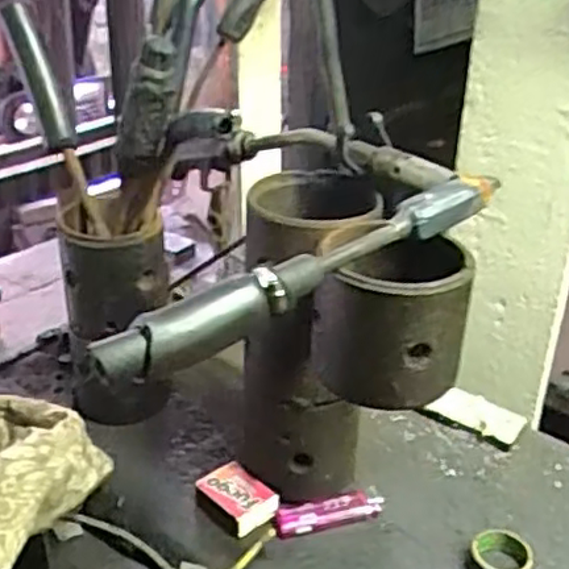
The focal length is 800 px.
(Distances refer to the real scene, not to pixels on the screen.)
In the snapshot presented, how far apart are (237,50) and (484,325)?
0.385 meters

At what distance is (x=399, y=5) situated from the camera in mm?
2175

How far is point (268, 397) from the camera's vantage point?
1.835ft

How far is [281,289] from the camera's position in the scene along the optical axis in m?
0.385

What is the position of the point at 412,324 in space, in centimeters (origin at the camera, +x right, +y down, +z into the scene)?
(6.8, 2.1, 42.3)

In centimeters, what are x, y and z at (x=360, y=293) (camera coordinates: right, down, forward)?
(4.0, 0.5, 42.1)

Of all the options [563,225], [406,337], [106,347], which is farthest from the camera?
[563,225]

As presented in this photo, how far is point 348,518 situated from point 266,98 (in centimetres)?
38.9

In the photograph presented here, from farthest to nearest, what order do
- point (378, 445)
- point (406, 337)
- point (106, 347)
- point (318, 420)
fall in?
1. point (378, 445)
2. point (318, 420)
3. point (406, 337)
4. point (106, 347)

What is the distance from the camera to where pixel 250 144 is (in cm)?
61.3

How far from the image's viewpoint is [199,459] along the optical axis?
2.078ft

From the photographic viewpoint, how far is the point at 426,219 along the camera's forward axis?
1.501ft

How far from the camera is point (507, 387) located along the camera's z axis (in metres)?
0.832

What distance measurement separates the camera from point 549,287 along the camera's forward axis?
0.761 m

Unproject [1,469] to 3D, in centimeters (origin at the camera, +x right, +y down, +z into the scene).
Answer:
(-16.7, 11.0, 47.3)

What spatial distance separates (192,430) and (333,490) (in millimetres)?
148

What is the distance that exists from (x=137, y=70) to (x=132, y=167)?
75mm

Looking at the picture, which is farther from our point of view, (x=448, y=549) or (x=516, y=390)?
(x=516, y=390)

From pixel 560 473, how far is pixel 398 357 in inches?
10.33

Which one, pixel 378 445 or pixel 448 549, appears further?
pixel 378 445

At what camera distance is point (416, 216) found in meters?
0.454

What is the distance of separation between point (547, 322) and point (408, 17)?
5.304ft

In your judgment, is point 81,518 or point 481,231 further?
point 481,231
